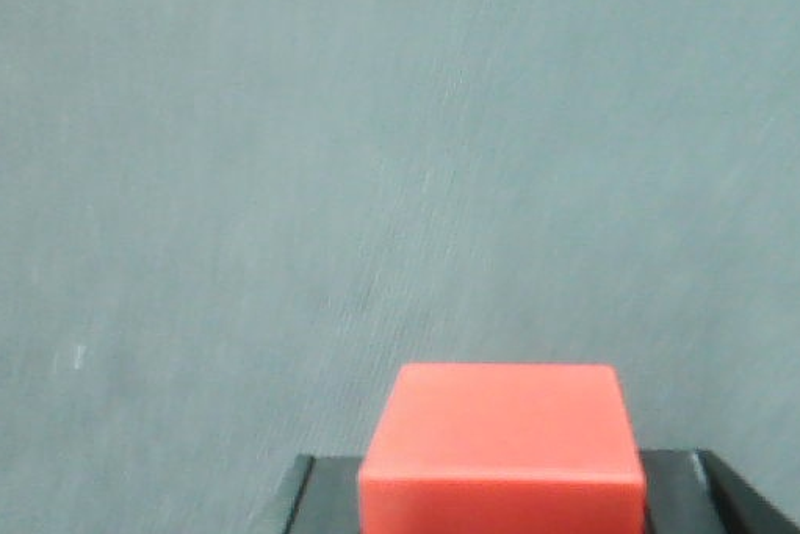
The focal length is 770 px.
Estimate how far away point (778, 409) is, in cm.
26.1
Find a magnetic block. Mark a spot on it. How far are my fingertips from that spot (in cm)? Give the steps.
Where the fingertips would meet: pixel (495, 486), depth ≈ 12.0 cm
Magnetic block: pixel (503, 476), depth ≈ 8.8 cm
Forward = object depth − fingertip depth = 8.8 − 12.0 = -3.2 cm
Right of the fingertips ≈ 0.1 cm
Down from the fingertips ≈ -0.9 cm
Total distance = √(forward² + right² + down²) = √((-3.2)² + 0.1² + (-0.9)²) = 3.3 cm
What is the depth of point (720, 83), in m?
0.342
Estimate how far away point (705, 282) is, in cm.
28.8
